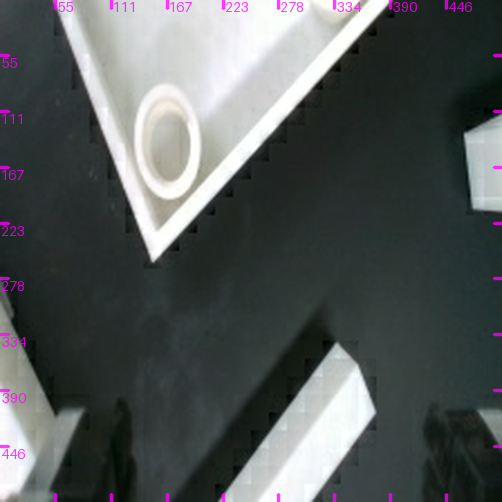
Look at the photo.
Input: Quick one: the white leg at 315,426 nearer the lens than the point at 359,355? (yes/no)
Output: yes
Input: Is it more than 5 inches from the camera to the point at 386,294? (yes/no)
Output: yes
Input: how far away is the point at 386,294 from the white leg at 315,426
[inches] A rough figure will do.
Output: 3 inches
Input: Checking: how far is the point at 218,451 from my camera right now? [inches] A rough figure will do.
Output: 9 inches
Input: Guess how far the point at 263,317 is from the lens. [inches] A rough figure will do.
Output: 9 inches
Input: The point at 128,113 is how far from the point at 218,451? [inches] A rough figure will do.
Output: 5 inches
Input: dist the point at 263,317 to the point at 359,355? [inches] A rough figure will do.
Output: 3 inches
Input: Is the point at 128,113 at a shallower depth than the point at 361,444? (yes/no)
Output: yes
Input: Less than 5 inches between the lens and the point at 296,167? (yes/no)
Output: no
